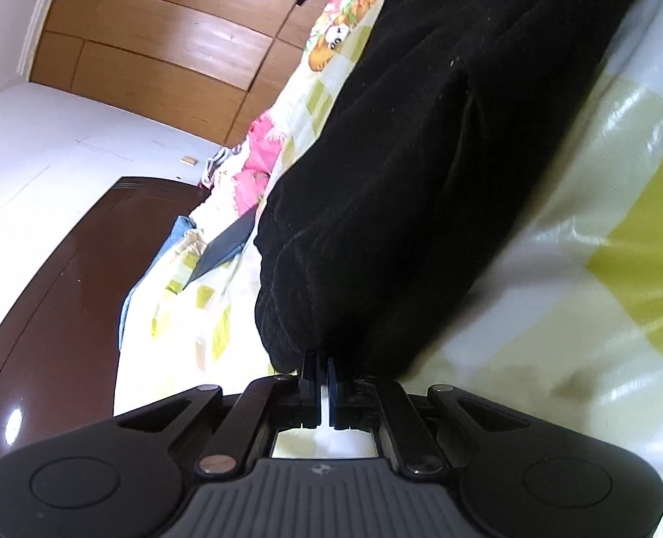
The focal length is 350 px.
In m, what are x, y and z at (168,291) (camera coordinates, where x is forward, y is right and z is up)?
(0.573, -0.288, -0.039)

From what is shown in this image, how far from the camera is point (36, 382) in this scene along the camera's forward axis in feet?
1.742

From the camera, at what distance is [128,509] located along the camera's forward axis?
0.041m

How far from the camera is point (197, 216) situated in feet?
2.777

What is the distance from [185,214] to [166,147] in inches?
37.75

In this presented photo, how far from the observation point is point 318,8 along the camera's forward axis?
1.702 metres

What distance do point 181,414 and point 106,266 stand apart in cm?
99.9

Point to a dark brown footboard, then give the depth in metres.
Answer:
(47,308), 0.677 metres

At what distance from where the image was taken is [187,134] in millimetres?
2117

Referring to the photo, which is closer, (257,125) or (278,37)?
(257,125)

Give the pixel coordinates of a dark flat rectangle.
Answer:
[228,248]

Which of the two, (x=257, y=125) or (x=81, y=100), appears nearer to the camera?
(x=257, y=125)

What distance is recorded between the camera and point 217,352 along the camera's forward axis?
1.004 feet

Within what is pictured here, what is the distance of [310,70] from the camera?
691 mm

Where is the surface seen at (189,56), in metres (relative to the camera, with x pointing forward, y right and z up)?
(1.799, -0.889, 1.364)

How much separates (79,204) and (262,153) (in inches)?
37.82

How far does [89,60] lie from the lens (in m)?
1.655

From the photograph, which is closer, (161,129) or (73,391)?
(73,391)

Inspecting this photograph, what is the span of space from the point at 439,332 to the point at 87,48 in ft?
8.966
